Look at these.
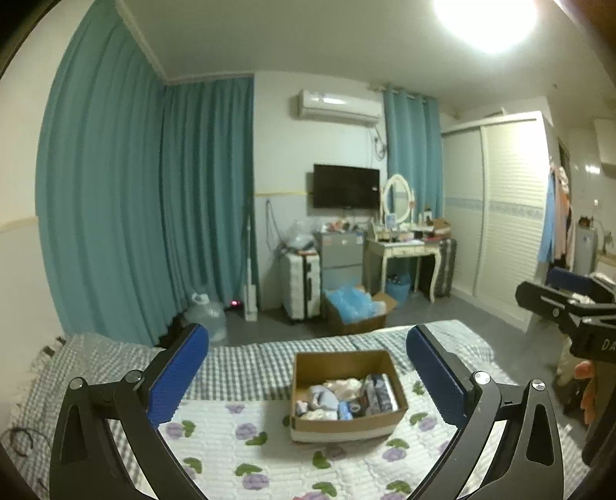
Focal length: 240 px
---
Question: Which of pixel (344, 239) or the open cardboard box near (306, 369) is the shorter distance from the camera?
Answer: open cardboard box near (306, 369)

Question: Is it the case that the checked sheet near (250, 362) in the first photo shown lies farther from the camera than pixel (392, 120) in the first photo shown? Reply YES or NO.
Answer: NO

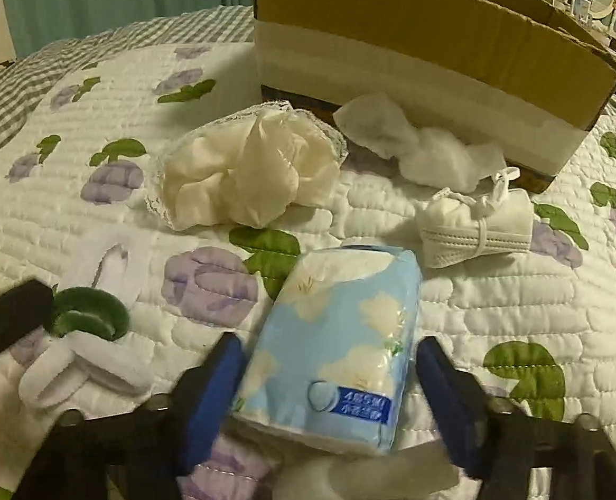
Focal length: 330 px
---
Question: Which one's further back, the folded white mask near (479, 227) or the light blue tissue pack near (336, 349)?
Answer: folded white mask

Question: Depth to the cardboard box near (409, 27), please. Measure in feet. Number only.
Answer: 0.4

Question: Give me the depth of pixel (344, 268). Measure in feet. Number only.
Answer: 0.4

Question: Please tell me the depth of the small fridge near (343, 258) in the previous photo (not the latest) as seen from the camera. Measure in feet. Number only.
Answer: 6.8

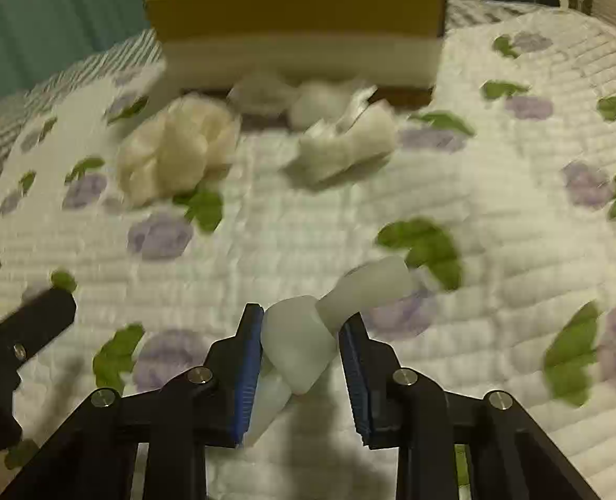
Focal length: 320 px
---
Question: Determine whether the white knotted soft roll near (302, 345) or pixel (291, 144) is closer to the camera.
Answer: white knotted soft roll near (302, 345)

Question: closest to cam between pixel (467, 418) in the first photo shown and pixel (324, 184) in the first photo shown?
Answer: pixel (467, 418) in the first photo shown

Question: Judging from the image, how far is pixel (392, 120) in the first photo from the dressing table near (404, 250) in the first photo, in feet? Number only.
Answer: 4.8

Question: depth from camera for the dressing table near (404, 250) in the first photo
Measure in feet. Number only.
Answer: 7.0

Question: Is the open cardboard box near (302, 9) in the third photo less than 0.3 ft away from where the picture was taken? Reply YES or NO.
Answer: NO

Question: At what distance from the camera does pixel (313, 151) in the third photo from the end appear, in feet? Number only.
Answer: 7.1

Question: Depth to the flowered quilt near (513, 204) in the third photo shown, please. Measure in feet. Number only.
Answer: 0.5

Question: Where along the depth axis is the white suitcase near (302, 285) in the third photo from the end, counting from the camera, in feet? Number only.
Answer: 6.5

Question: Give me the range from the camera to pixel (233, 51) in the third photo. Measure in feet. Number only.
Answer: 0.6

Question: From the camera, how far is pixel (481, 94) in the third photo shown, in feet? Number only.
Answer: 0.7

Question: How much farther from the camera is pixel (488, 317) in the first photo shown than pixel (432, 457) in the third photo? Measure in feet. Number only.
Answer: 5.9

